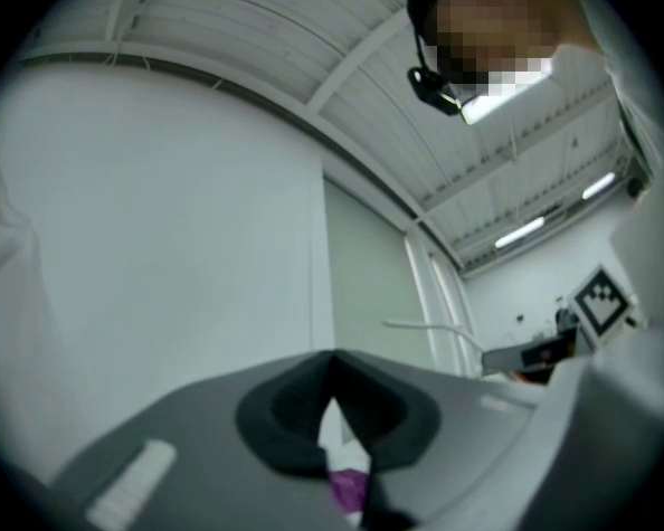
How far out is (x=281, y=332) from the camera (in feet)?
1.442

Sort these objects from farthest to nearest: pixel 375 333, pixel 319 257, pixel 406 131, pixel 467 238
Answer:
pixel 467 238, pixel 406 131, pixel 375 333, pixel 319 257

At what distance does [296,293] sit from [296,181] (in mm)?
581

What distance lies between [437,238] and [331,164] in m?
2.609

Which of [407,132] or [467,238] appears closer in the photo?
[407,132]

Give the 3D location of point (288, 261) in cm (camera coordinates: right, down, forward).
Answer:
(-14.7, -1.5, 56.2)

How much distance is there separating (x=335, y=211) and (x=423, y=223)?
1955 mm

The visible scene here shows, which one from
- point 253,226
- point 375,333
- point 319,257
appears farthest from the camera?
point 375,333

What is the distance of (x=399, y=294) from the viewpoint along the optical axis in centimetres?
137.9

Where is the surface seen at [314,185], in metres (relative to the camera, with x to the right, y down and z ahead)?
(-0.096, -0.449, 0.883)

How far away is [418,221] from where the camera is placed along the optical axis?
2.174 meters

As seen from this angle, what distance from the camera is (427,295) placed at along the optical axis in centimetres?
173.6

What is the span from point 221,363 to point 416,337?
4.706 ft

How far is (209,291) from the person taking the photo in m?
0.359

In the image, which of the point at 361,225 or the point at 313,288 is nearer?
the point at 313,288

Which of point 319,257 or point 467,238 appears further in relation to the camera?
point 467,238

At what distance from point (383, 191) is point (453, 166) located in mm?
961

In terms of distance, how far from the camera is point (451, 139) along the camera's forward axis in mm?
1308

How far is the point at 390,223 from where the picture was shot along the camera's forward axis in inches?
77.84

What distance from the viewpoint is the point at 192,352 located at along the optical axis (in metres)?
0.278

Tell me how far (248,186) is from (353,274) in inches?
29.45

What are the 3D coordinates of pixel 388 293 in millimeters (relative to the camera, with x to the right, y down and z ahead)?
(432, 214, 1245)

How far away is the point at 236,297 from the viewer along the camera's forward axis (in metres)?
0.399
